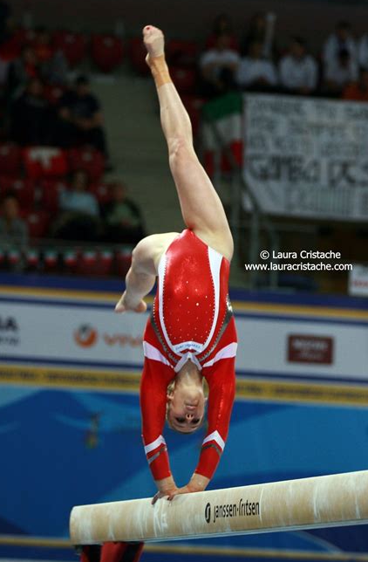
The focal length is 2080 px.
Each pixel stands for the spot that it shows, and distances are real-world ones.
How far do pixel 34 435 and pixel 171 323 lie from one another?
7581mm

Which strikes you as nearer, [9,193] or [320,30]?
[9,193]

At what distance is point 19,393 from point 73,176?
257cm

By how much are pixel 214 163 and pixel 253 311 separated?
1.54 metres

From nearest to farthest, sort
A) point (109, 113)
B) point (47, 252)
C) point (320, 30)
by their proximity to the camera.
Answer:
point (47, 252), point (109, 113), point (320, 30)

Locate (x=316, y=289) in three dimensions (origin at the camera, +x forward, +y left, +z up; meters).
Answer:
(17.64, -1.13, -0.07)

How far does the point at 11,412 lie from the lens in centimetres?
1677

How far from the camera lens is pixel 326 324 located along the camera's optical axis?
17625 mm

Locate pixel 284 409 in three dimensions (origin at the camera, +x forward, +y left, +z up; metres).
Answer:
(17.49, -0.85, -1.08)

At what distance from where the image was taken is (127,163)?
19.8 metres

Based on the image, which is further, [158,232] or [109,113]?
[109,113]

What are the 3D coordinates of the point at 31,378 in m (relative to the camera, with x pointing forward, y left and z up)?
(16.86, 1.23, -0.79)

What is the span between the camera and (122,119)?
2200cm

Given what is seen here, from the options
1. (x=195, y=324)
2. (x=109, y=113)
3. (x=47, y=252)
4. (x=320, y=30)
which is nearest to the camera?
(x=195, y=324)

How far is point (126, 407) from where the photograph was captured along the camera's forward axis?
56.1 feet

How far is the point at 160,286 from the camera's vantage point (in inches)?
381

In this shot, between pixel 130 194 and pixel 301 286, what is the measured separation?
228cm

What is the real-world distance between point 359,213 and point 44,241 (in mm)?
3554

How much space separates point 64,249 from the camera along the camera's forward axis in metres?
16.5

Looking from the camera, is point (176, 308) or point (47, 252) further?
point (47, 252)

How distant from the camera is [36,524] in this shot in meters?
16.7

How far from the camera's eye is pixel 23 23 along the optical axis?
25260 millimetres

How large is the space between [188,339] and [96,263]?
24.9ft
